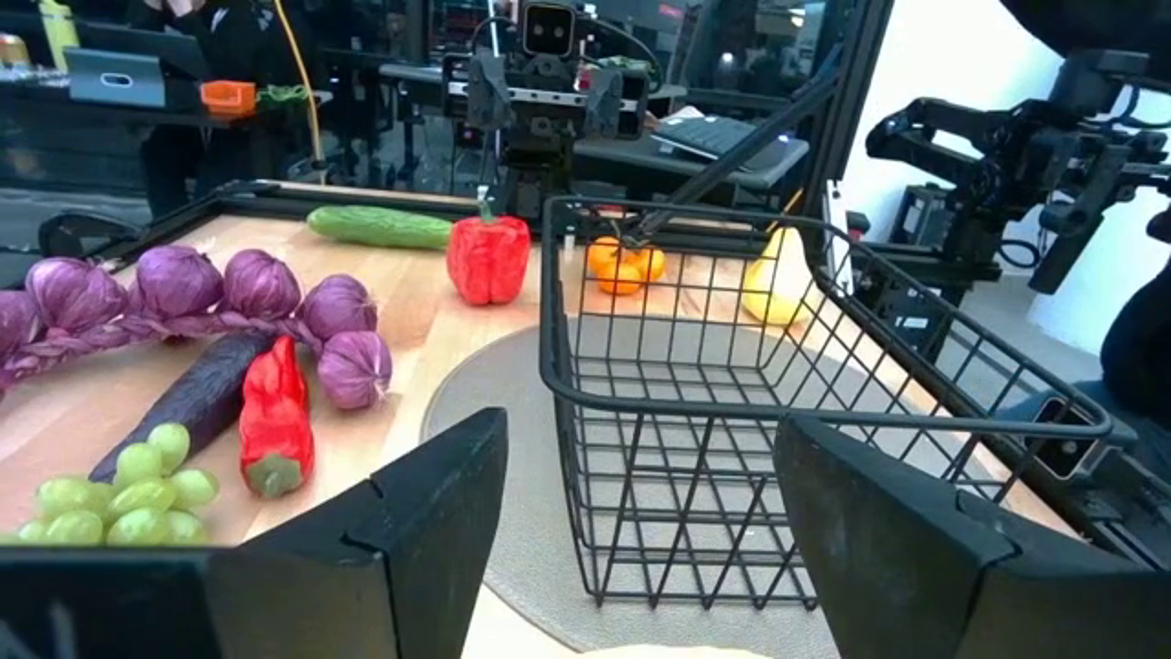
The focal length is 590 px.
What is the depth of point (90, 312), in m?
0.397
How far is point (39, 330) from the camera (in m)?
0.391
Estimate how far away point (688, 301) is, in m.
0.681
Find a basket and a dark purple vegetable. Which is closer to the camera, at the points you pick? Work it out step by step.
Basket: pixel (677, 376), depth ≈ 54.7 cm
Dark purple vegetable: pixel (202, 403), depth ≈ 35.5 cm
Comparison: 35.5 < 54.7
Closer: dark purple vegetable
